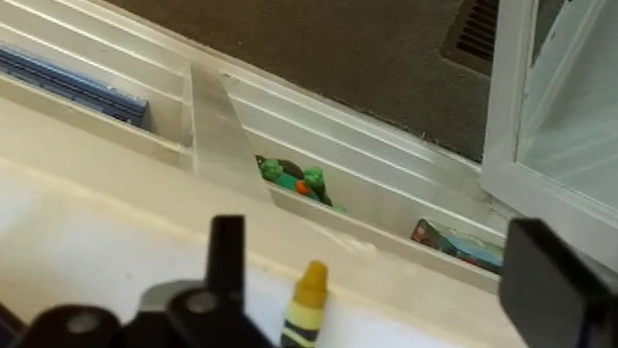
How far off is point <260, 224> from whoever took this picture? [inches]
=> 7.9
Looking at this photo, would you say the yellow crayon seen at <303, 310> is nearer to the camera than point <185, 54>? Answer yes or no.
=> Yes
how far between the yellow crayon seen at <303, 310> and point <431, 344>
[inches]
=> 1.4
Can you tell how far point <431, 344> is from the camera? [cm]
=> 18.7
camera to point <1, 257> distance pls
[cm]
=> 16.5
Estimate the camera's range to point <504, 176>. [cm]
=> 117.5
